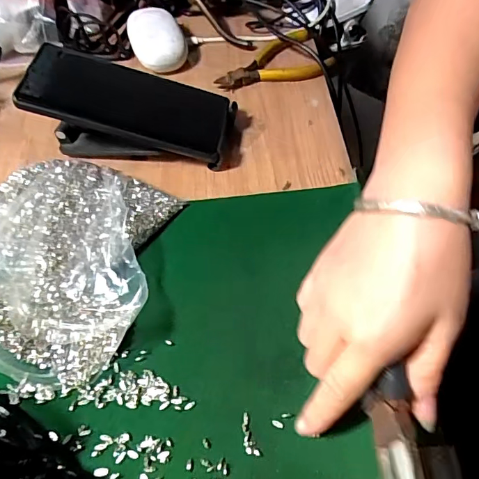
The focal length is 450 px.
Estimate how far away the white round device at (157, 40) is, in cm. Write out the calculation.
Edges: (157, 7), (157, 73)
True size across the view ~ 7.1 cm
Size in the image = 73 - 7 = 66 px
Distance from the camera = focal length * true size / size in the image = 450 * 7.1 / 66 = 48.4 cm
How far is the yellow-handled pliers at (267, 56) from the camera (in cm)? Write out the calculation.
Edges: (230, 90), (329, 57)
True size across the view ~ 10.8 cm
Size in the image = sqrt((329 - 230)**2 + (90 - 57)**2) = 104 px
Distance from the camera = focal length * true size / size in the image = 450 * 10.8 / 104 = 46.7 cm
